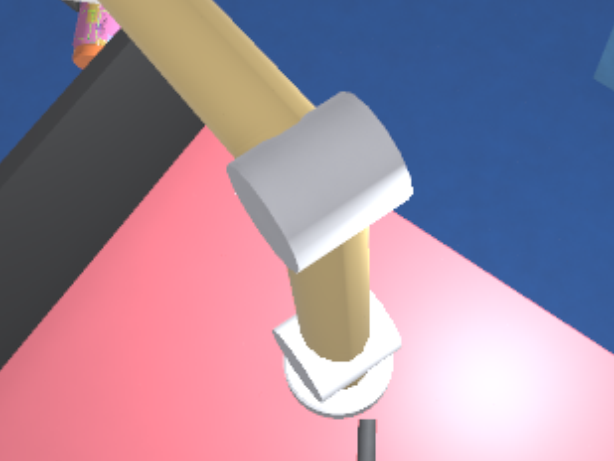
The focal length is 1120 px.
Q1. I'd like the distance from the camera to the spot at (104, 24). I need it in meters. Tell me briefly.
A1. Looks like 1.37 metres.

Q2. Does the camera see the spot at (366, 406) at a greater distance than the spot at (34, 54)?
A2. nope

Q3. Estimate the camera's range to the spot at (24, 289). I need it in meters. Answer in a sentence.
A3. The camera is 1.39 metres from the spot at (24, 289).

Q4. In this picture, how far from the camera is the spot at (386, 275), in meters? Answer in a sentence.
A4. The camera is 1.49 metres from the spot at (386, 275).

